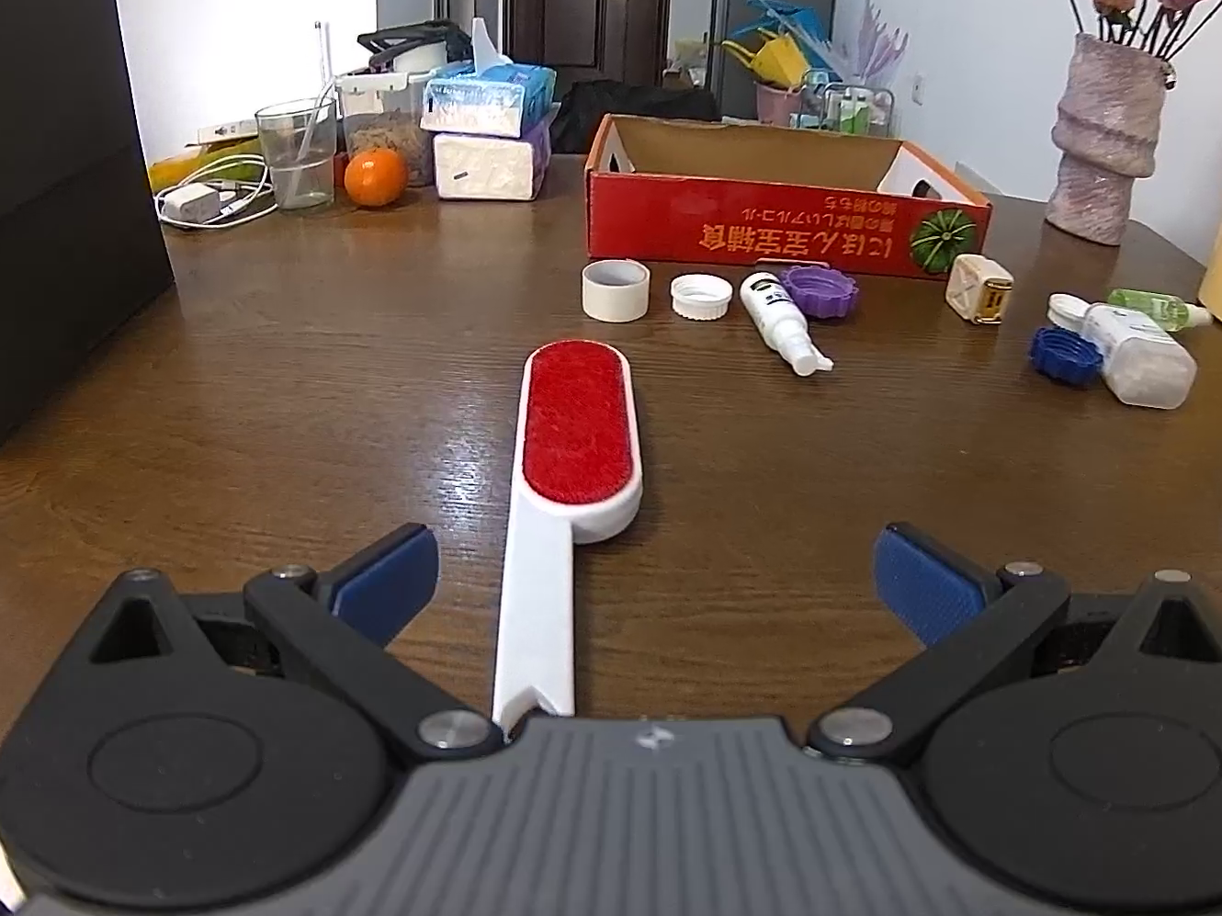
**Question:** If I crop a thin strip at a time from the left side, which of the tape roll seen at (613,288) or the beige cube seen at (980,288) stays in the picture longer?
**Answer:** the beige cube

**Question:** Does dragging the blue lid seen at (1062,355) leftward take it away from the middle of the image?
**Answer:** no

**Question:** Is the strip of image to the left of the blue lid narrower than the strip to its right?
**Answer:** no

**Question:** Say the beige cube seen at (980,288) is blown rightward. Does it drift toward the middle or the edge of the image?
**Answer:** the edge

